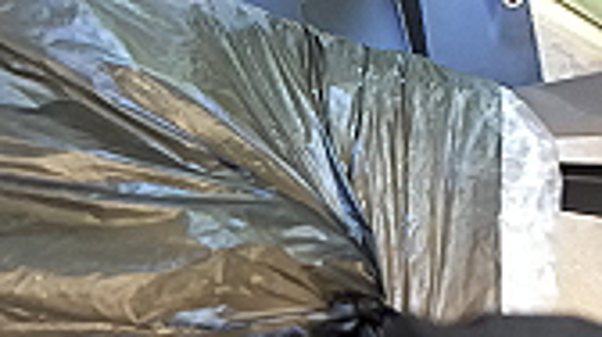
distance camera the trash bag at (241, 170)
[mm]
About 125 millimeters.
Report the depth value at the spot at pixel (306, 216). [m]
About 0.122 meters.
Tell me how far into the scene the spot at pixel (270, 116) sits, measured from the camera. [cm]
About 12.7 centimeters.
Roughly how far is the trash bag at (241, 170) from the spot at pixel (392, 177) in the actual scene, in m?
About 0.059 meters.
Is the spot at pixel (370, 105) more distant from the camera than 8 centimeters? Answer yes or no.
Yes.
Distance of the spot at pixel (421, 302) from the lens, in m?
About 0.125 meters.
